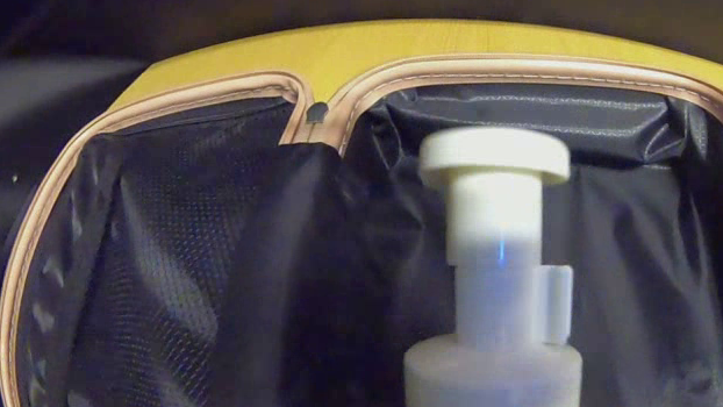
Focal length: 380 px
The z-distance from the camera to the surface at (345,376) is 13.8 cm.
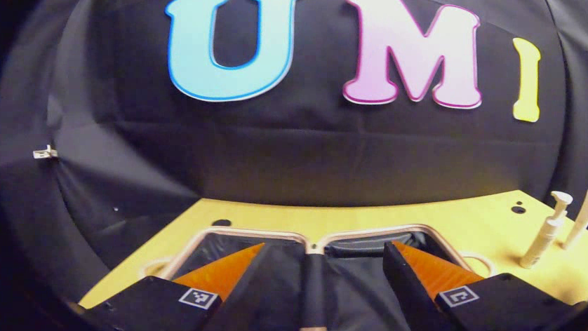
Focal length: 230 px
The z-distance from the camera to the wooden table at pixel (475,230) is 41.3 cm.
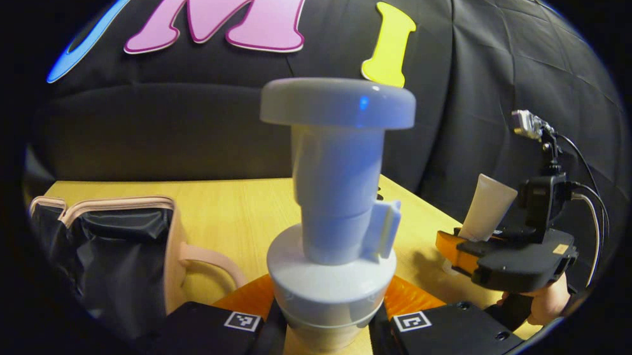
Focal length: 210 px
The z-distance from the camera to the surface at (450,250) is 21.8 cm.
